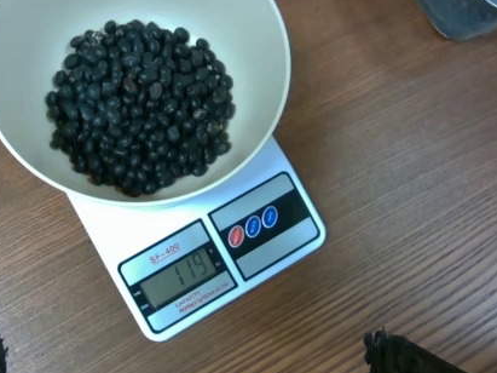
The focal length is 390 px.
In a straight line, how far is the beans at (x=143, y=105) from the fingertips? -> About 193 millimeters from the beans at (x=143, y=105).
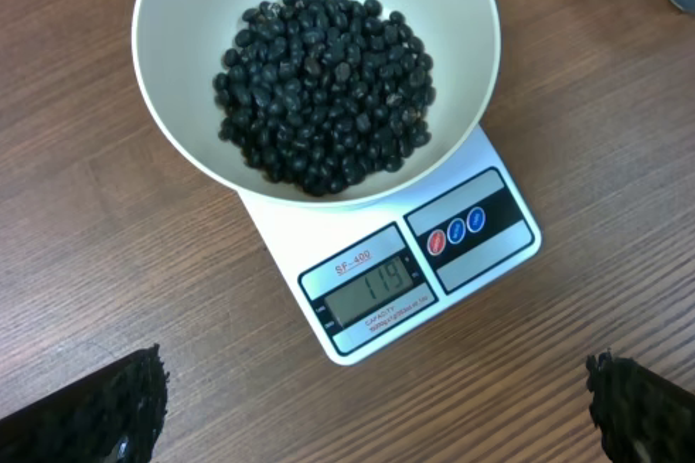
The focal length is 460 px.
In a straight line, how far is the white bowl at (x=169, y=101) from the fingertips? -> About 179 millimeters from the white bowl at (x=169, y=101).
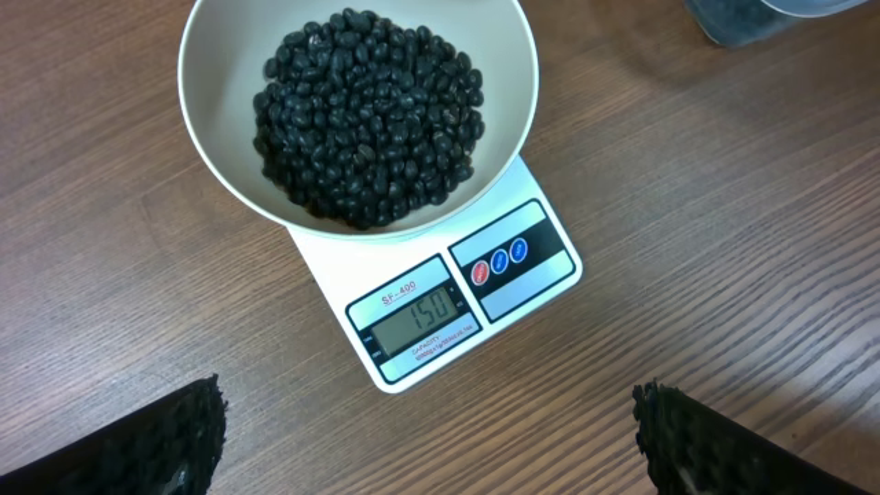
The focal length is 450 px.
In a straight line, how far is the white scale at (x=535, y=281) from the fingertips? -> About 200 millimeters from the white scale at (x=535, y=281).
